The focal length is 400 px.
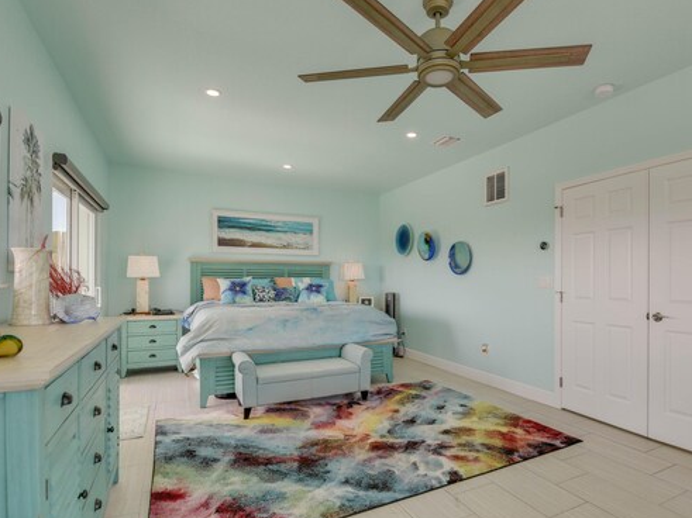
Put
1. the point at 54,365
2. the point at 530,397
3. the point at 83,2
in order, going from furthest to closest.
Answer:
the point at 530,397, the point at 83,2, the point at 54,365

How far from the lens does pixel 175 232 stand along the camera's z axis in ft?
18.6

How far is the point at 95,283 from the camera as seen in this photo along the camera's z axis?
456 centimetres

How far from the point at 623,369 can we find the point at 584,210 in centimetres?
134

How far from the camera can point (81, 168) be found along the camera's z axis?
12.3 feet

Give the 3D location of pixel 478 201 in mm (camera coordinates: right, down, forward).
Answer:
(1548, -659, 4512)

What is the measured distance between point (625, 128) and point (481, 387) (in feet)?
9.09

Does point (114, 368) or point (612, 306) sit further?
point (612, 306)

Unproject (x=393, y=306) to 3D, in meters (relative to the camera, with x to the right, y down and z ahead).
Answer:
(0.76, 0.73, 6.04)

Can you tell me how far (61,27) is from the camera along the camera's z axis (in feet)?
8.28

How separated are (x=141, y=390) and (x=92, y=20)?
10.9ft

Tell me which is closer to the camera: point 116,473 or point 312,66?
point 116,473

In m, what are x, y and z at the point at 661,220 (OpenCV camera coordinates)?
(2.30, -0.28, 2.69)

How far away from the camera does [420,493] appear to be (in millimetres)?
2149

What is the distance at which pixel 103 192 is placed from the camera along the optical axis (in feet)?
16.4

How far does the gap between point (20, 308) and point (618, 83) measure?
3869mm

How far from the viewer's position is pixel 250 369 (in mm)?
3358

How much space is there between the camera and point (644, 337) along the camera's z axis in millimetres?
2766

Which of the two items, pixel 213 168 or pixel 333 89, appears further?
pixel 213 168

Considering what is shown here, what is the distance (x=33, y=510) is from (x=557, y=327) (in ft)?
11.9

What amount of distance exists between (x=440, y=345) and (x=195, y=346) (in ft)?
9.71

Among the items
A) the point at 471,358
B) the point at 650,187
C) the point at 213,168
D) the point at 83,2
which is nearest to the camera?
the point at 83,2

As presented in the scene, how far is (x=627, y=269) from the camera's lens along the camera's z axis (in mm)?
2903
